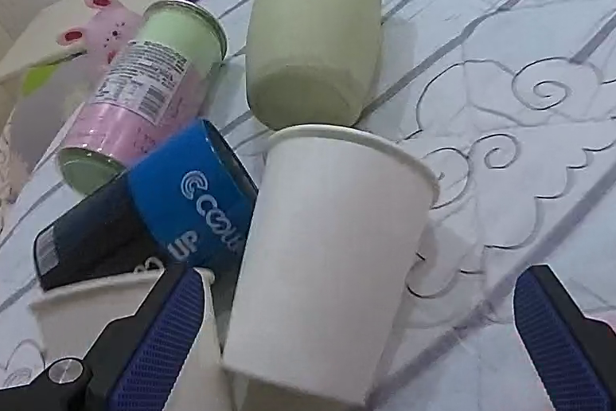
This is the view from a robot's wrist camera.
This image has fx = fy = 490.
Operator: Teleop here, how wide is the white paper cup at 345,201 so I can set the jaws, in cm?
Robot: About 5.5 centimeters, judging by the image.
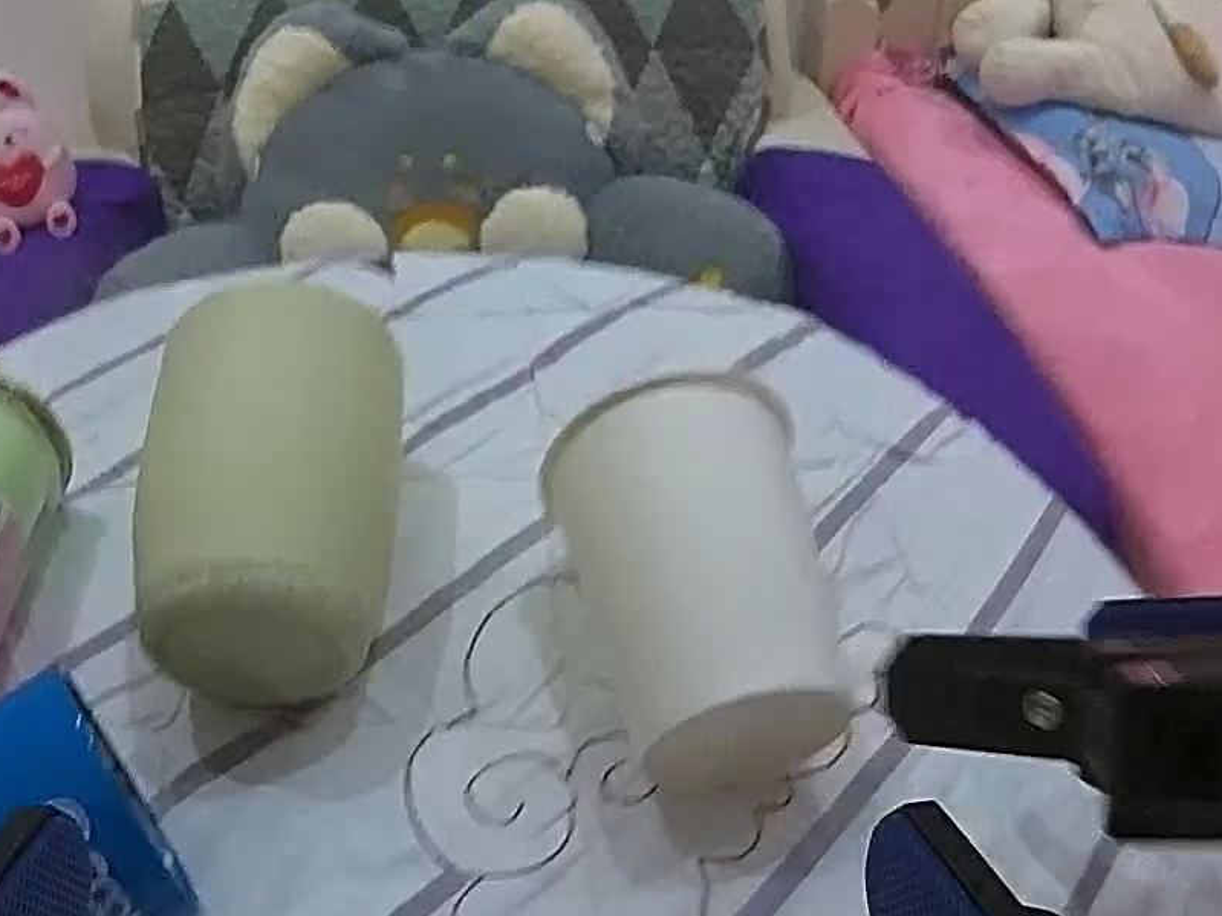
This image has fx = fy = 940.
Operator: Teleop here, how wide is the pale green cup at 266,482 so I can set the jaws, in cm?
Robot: About 6.8 centimeters, judging by the image.
